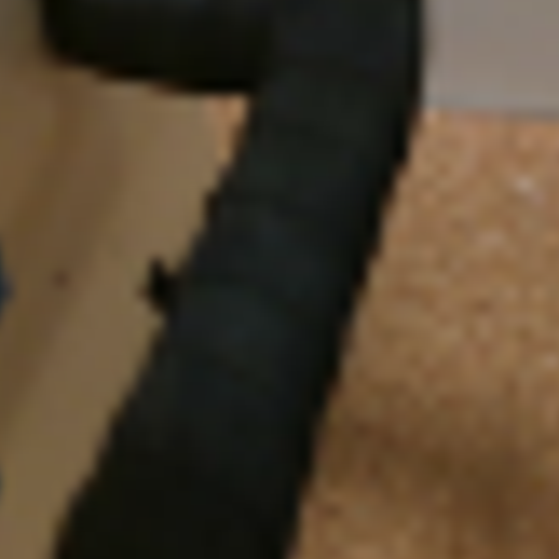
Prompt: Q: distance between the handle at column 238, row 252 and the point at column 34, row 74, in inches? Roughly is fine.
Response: ~3 inches

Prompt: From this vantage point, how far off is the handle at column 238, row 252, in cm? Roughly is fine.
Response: ~22 centimeters

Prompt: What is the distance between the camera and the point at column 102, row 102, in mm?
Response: ~313 millimeters

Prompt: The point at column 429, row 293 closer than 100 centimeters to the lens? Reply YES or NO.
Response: YES

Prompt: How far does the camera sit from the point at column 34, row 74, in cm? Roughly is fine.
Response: ~28 centimeters

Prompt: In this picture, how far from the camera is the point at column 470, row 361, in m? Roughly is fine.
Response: ~0.43 meters

